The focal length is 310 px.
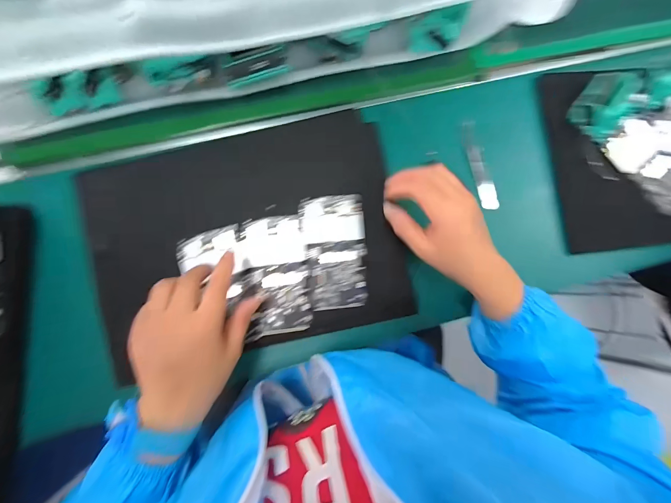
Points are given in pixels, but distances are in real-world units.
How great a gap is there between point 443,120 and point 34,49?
466mm

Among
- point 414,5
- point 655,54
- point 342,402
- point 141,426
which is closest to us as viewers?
point 342,402

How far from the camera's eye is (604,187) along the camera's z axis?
0.41m

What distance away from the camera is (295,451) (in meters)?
0.25

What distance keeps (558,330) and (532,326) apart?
0.03 meters

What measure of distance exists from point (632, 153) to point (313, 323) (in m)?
0.48

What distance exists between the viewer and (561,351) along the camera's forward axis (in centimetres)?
29.7

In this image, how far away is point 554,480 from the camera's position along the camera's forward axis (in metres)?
0.18

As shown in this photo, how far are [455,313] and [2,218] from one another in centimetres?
52.4

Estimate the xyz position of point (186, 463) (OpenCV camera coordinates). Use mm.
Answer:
(-134, 191, 278)

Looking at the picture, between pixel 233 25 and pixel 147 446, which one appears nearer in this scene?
pixel 147 446

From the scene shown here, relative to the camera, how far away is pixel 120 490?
0.25 m

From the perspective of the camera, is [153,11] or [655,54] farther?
[655,54]

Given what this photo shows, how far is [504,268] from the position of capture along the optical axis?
12.41 inches

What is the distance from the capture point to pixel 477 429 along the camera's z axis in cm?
20.9

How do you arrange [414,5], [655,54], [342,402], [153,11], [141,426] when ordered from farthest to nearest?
1. [655,54]
2. [414,5]
3. [153,11]
4. [141,426]
5. [342,402]

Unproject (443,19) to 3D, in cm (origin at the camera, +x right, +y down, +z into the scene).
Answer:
(12.8, -27.5, 36.6)

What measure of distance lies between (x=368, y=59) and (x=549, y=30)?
641 millimetres

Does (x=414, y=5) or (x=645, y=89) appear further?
(x=645, y=89)

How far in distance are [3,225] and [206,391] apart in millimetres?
289

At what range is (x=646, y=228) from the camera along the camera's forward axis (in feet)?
1.77

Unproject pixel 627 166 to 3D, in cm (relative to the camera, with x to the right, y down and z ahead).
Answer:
(39.4, -11.5, 41.6)

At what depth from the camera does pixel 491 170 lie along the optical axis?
405 mm
